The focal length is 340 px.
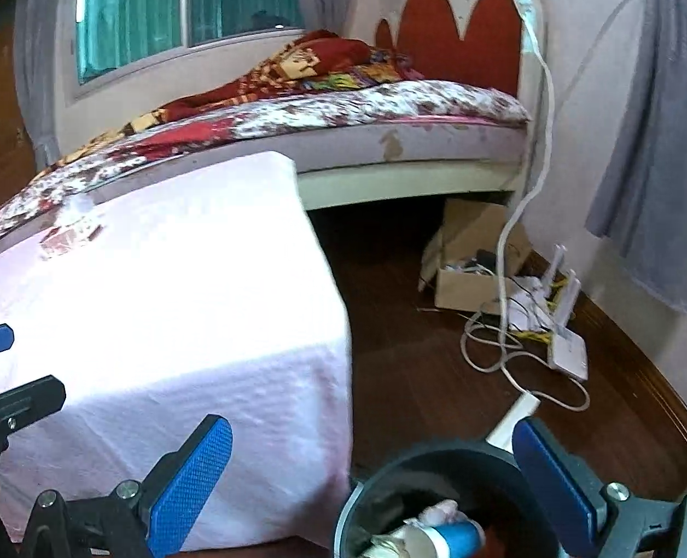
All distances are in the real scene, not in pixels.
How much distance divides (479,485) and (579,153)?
84.4 centimetres

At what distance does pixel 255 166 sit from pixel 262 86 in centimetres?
111.6

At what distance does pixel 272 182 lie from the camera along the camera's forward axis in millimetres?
458

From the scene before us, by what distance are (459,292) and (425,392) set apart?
29.2 cm

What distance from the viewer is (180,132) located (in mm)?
652

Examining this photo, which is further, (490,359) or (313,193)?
(313,193)

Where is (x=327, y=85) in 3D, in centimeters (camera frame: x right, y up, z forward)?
(-8.5, 85.3, 129.9)

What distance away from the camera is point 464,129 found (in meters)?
0.78

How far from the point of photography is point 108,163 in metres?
0.61

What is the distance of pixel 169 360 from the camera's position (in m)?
0.20

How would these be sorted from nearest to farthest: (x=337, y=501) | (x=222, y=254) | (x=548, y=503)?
(x=548, y=503), (x=222, y=254), (x=337, y=501)

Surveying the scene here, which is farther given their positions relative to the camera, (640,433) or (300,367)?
(640,433)

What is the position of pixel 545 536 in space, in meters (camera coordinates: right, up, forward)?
(0.213, -0.270, 0.231)

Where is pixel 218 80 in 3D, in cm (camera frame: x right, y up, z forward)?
(-78.8, 125.0, 172.5)

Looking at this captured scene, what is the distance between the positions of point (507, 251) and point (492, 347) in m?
0.31

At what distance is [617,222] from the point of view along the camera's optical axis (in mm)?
507

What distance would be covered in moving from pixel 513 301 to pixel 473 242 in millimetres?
257

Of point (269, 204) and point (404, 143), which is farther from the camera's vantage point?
point (404, 143)

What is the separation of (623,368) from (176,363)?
924 millimetres

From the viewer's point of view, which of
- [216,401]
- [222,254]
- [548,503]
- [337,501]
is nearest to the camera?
[548,503]

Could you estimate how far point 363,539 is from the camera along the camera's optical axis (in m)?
0.32

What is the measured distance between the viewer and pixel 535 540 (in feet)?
0.81

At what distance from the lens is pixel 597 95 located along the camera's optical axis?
57.3 cm
